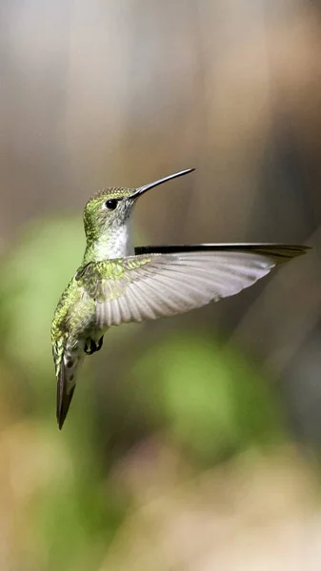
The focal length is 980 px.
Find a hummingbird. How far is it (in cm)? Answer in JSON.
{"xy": [141, 281], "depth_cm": 27.5}
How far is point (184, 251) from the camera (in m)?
0.264
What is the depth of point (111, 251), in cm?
30.3
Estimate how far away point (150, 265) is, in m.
0.271
